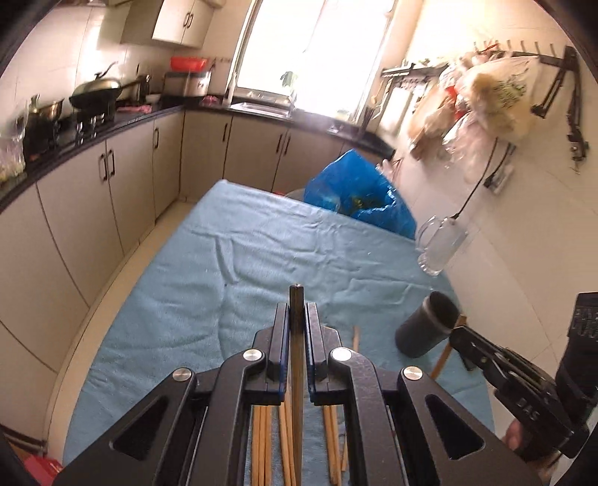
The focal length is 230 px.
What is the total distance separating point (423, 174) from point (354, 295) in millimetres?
895

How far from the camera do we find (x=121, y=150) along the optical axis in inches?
30.12

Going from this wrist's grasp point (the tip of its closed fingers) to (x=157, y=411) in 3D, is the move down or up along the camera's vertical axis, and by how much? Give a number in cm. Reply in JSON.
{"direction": "down", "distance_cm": 1.7}

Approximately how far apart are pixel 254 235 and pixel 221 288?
6.07 inches

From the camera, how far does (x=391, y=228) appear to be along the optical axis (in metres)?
0.726

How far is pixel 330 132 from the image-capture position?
132.6 cm

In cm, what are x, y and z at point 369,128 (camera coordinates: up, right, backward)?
(102.6, 60.9, -168.0)

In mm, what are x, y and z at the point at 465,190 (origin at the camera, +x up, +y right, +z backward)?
(223, 632, -669)

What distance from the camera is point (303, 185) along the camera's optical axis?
5.106 ft

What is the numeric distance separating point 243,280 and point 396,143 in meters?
1.450

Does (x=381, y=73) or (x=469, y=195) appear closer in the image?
(x=469, y=195)

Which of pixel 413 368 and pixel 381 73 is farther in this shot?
pixel 381 73

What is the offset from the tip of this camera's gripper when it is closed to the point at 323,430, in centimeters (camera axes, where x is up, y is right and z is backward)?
(-19.1, 3.3, -9.1)

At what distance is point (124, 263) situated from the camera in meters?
1.075

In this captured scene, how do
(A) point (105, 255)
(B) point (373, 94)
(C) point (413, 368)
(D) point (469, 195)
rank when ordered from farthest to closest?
(B) point (373, 94) → (A) point (105, 255) → (D) point (469, 195) → (C) point (413, 368)

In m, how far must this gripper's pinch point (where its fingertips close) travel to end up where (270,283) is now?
0.260

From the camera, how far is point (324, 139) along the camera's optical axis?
1.342m

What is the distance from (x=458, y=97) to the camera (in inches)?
21.72

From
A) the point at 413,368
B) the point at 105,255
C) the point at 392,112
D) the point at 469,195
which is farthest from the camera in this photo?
the point at 392,112

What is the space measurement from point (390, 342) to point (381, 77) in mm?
1966

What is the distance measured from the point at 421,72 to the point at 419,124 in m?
0.447

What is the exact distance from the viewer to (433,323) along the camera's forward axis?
0.950 feet

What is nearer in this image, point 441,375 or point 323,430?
point 323,430

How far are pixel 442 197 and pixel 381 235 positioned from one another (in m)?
0.455

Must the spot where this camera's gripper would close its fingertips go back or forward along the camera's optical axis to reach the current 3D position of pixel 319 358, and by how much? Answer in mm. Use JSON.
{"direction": "back", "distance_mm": 51}

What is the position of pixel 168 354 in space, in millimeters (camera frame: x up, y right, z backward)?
(-133, -164, -238)

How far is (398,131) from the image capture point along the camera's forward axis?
1.318 meters
